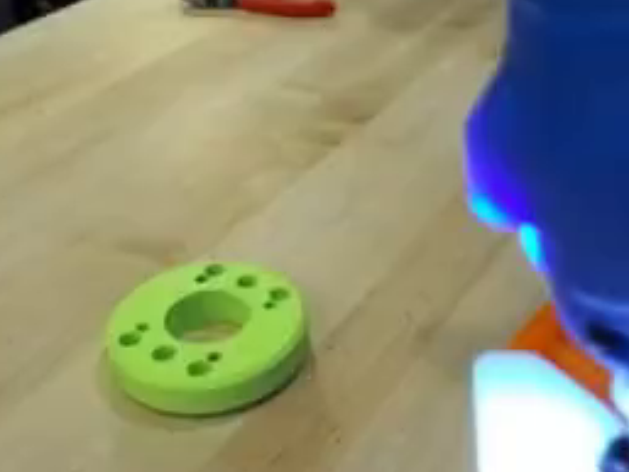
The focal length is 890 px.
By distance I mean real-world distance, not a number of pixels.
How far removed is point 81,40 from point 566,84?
684mm

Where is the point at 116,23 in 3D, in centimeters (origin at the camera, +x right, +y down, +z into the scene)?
(-15.7, -17.1, 74.8)

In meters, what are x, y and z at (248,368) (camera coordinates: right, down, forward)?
(-0.027, 0.056, 0.383)

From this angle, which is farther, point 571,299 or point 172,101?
point 172,101

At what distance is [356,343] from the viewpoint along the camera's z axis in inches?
16.59

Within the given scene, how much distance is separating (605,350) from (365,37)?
0.634 metres

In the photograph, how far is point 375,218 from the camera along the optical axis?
1.656ft

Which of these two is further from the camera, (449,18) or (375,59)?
(449,18)

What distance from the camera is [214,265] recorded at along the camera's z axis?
443 mm

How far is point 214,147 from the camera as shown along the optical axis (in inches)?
22.73

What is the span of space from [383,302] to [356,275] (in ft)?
0.083

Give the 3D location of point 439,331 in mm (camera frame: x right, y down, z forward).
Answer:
(60, 46, 425)

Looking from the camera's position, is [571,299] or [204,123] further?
[204,123]

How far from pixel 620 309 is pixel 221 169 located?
0.470 m

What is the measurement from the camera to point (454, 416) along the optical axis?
38.0 centimetres

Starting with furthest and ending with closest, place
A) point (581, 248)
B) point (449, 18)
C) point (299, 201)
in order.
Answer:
1. point (449, 18)
2. point (299, 201)
3. point (581, 248)

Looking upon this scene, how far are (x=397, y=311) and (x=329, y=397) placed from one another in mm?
65

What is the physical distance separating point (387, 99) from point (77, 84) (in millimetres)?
220

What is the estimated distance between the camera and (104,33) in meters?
0.734

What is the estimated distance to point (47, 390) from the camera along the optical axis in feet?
1.338

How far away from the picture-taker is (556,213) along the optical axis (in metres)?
0.091

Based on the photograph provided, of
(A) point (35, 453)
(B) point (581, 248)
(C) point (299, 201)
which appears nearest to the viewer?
(B) point (581, 248)

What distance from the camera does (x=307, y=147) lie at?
1.880 feet
